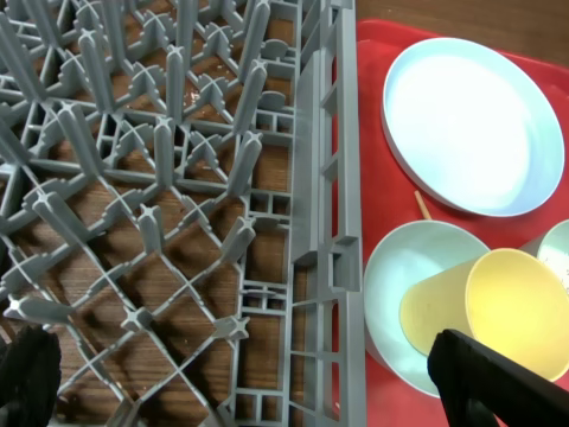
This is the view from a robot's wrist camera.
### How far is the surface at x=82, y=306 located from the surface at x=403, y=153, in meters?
0.280 m

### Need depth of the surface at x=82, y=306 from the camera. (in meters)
0.250 m

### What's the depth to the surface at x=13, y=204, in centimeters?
24.7 cm

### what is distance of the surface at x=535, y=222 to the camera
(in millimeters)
378 mm

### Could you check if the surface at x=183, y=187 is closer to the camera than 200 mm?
no

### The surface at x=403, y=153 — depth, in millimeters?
340 mm

